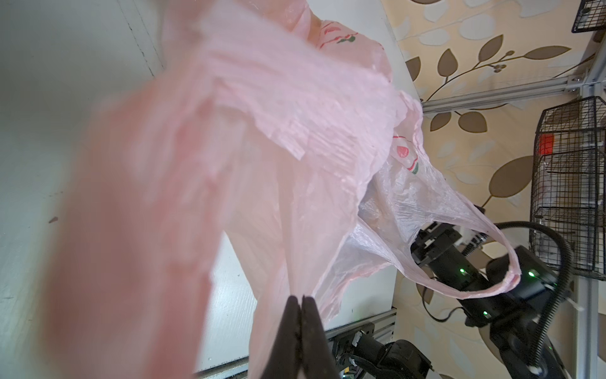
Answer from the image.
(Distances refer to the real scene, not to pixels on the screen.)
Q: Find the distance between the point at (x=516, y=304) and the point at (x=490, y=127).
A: 62.9 centimeters
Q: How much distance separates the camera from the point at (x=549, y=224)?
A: 50.2 centimeters
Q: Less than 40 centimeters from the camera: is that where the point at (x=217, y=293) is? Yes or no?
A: yes
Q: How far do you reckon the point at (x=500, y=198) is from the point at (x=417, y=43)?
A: 50.3 centimeters
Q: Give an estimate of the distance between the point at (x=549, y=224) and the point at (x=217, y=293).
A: 73.8 centimeters
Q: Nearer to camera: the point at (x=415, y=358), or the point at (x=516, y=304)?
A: the point at (x=516, y=304)
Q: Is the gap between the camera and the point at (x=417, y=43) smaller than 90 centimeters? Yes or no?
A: yes
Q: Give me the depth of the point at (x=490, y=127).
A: 70.5 centimeters
